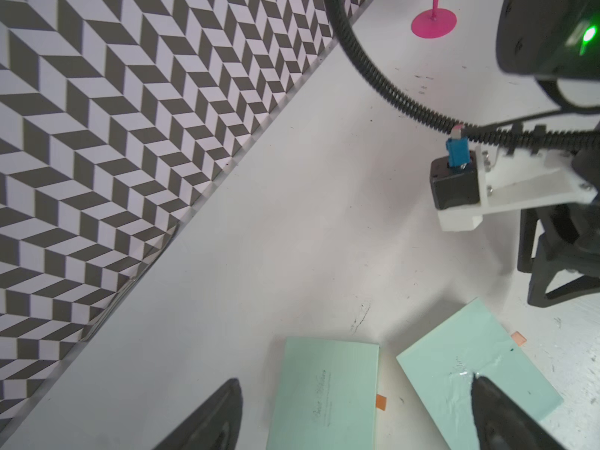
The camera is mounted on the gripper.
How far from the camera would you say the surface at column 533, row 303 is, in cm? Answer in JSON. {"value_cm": 18.0}
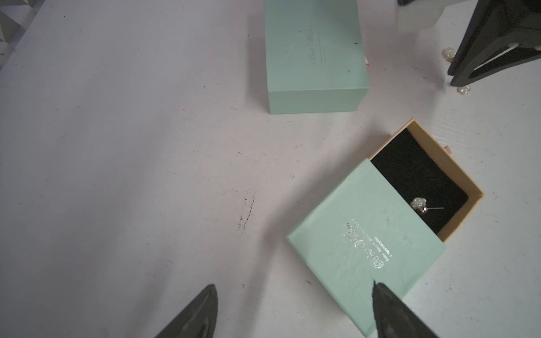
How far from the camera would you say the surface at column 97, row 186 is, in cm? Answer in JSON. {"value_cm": 18.5}
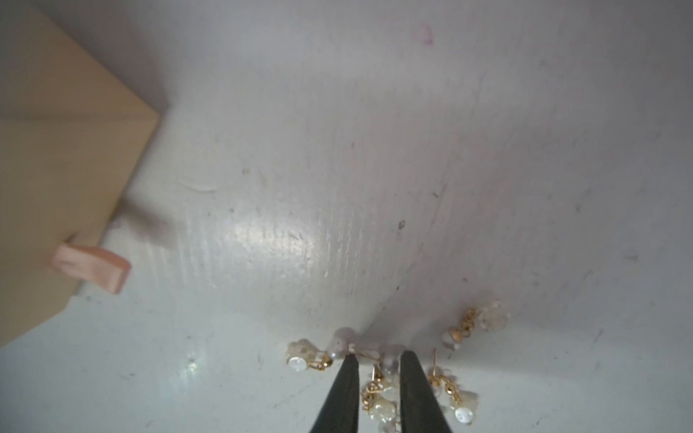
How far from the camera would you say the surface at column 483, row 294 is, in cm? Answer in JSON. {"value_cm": 8.4}
